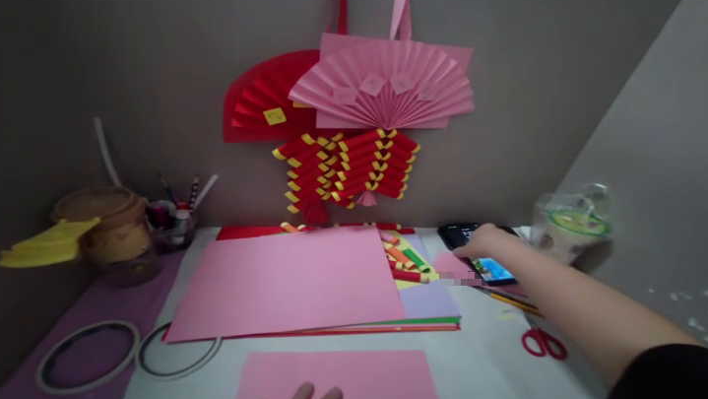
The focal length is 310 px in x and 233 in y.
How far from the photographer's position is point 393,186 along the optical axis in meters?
0.515

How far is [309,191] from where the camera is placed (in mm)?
504

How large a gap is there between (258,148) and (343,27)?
27.4 cm

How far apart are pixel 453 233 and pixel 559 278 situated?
0.267m

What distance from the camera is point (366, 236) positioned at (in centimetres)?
55.0

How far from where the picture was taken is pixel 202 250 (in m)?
0.529

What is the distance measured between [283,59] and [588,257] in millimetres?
623

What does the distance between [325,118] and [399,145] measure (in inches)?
4.97

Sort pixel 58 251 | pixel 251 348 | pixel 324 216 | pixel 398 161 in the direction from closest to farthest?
pixel 58 251, pixel 251 348, pixel 398 161, pixel 324 216

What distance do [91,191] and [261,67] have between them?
297mm

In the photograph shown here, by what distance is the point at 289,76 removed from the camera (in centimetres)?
36.0

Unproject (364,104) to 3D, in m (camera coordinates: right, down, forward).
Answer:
(0.014, -0.169, 0.403)

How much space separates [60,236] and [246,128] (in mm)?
240

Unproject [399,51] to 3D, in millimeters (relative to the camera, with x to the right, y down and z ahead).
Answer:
(57, -248, 372)

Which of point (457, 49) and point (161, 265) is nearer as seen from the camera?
point (457, 49)

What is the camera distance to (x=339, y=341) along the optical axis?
15.87 inches

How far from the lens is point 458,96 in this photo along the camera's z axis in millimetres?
436

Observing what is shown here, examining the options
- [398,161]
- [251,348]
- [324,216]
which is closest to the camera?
[251,348]

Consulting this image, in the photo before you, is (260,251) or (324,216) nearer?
(260,251)

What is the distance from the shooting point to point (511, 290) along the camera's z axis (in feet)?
1.645

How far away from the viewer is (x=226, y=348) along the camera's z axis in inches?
15.07

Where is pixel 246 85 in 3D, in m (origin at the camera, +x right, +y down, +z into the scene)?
(-0.130, -0.183, 0.361)

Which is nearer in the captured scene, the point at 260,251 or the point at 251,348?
the point at 251,348
